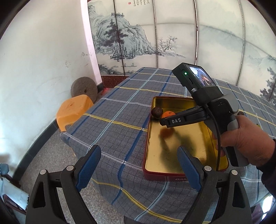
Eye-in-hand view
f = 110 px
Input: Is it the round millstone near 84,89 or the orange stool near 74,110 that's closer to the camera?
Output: the orange stool
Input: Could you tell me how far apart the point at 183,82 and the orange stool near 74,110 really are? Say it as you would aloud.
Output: seventy-eight centimetres
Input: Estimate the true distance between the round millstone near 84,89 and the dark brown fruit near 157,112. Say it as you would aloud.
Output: one hundred forty-seven centimetres
